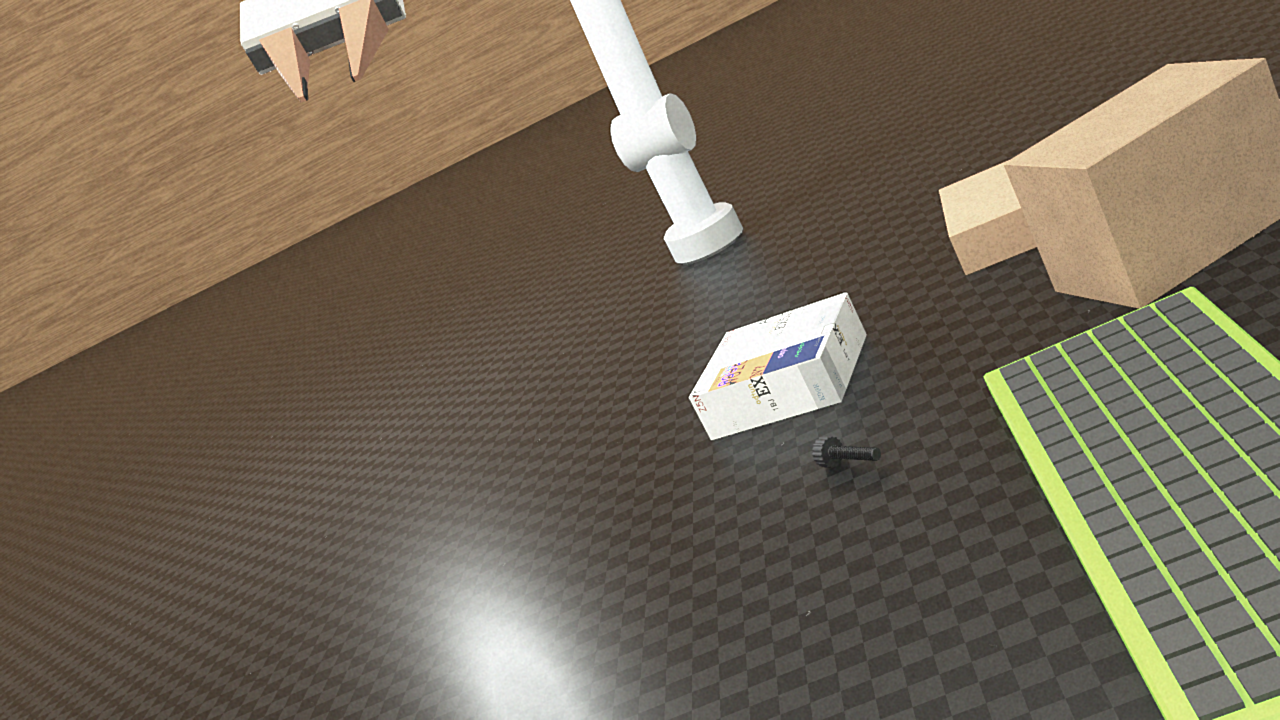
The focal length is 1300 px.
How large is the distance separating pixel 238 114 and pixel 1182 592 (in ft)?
10.313

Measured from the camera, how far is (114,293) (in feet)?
11.483

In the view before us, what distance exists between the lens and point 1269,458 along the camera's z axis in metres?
0.569

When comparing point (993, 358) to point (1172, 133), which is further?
point (993, 358)

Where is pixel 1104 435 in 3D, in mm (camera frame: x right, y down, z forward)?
(232, 38, 650)

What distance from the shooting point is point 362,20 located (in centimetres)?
94.3

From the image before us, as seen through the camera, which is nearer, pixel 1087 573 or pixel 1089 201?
pixel 1087 573

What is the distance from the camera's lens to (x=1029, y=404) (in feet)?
2.348

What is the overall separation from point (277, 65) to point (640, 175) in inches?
41.80

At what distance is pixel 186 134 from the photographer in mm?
3340

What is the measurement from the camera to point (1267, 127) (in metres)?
0.797

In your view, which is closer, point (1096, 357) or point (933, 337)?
point (1096, 357)

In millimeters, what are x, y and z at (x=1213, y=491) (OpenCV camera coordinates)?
(251, 58, 569)

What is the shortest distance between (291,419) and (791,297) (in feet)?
2.491

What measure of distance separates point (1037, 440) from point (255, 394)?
4.617 ft

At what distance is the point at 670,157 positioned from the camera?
4.418ft

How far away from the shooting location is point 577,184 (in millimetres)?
2163
